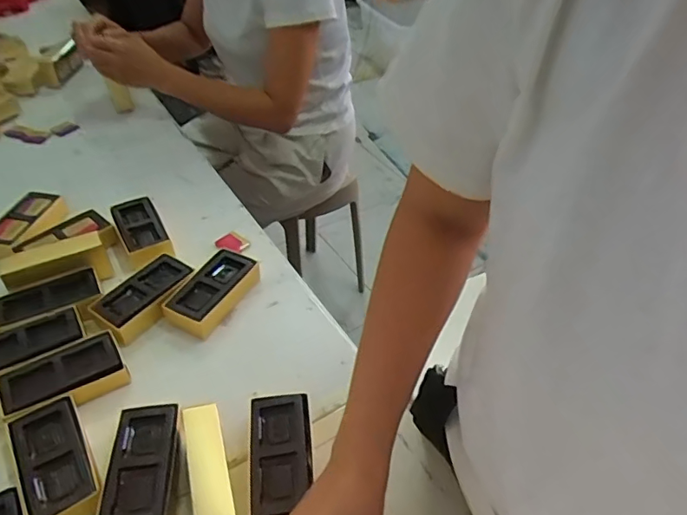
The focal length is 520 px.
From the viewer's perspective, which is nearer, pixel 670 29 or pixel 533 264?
pixel 670 29

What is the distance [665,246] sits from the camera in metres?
0.201

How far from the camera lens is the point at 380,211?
1824 millimetres

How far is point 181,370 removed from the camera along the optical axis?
1.827 feet

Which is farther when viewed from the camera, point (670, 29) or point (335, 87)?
point (335, 87)

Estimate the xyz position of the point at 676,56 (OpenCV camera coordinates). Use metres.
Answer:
(0.115, -0.069, 0.180)

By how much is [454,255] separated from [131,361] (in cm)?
37.4

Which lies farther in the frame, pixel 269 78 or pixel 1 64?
pixel 1 64

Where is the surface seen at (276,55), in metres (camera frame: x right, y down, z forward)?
(-0.120, -0.362, 0.932)

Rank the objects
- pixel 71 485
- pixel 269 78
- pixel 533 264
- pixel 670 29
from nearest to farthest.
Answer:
pixel 670 29
pixel 533 264
pixel 71 485
pixel 269 78

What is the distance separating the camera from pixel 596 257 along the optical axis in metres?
0.222

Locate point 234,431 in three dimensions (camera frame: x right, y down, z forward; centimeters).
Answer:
(-10.6, 17.0, 50.9)

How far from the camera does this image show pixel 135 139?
943 millimetres

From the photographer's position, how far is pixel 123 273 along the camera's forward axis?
672mm

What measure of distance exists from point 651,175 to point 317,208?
1.137 m

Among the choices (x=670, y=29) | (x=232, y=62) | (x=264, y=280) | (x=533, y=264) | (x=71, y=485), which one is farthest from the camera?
(x=232, y=62)

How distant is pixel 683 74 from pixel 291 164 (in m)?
0.997

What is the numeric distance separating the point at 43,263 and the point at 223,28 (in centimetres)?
60.6

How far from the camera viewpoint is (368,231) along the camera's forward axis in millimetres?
1750

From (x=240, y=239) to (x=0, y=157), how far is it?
50.8 cm

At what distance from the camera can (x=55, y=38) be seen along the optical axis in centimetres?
151.2

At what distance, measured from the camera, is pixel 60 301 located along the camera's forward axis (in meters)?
0.631

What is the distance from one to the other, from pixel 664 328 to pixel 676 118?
0.082 metres
